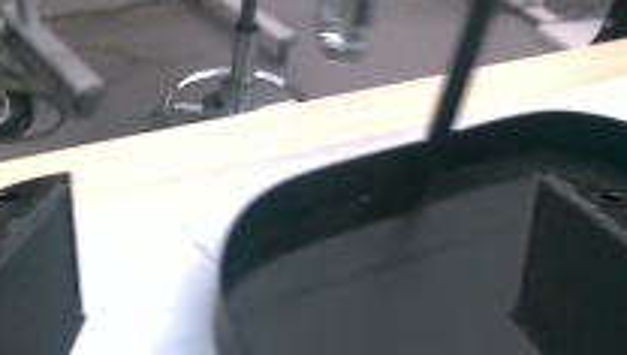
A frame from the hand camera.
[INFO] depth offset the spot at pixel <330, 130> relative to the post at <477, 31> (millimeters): 135
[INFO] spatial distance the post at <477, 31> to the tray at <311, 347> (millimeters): 156
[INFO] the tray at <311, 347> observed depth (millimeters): 274
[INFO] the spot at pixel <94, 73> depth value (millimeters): 1618
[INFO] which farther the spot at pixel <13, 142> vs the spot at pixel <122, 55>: spot at pixel <122, 55>
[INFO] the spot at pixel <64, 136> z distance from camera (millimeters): 1401
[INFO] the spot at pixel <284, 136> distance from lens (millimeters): 423
